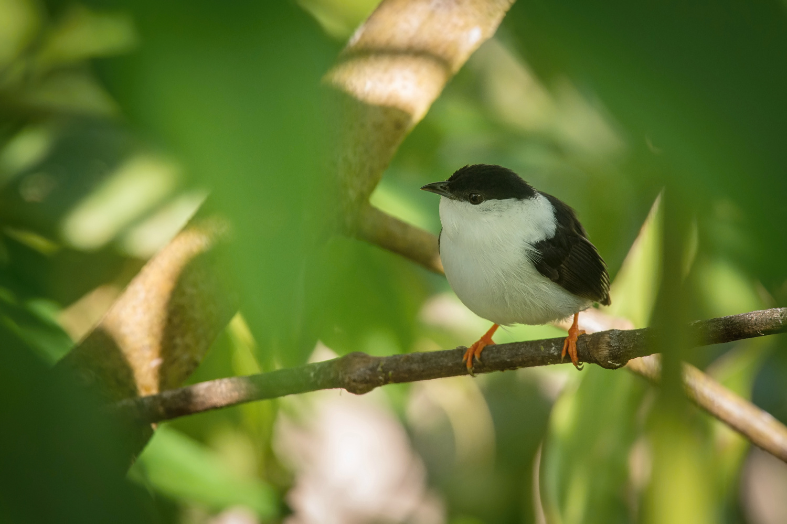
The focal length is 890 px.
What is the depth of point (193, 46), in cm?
13.1
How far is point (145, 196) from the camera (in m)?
0.31
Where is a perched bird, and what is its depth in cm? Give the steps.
Pixel: (516, 253)
Edges: (448, 179), (583, 332)
Size in pixels = sqrt((583 - 448)**2 + (332 - 179)**2) = 204 px
True size ~ 7.0 cm
Distance = focal length * true size / size in pixels = 890 * 7.0 / 204 = 30.5 cm
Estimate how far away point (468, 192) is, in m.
0.32
